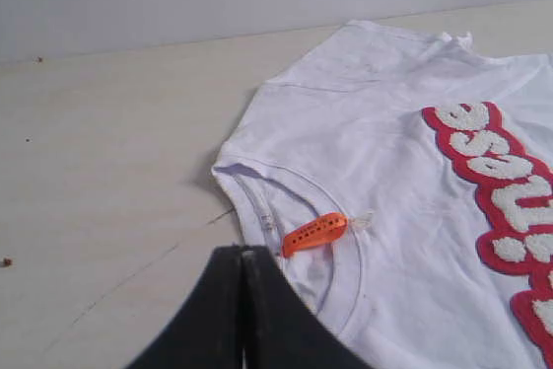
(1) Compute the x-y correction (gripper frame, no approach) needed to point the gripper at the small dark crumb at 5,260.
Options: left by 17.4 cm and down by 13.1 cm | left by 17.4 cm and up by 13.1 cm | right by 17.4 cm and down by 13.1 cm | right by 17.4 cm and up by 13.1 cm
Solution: left by 17.4 cm and down by 13.1 cm
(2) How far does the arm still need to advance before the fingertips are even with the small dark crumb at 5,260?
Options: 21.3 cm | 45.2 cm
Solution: 21.3 cm
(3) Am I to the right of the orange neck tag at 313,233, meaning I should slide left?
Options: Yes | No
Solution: No
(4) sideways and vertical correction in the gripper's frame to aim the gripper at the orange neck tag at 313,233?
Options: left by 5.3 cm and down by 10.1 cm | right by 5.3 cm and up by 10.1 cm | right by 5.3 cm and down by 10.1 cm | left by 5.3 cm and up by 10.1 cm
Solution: right by 5.3 cm and down by 10.1 cm
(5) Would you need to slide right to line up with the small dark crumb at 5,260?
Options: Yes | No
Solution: No
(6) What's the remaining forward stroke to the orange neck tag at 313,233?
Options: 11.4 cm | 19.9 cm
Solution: 19.9 cm
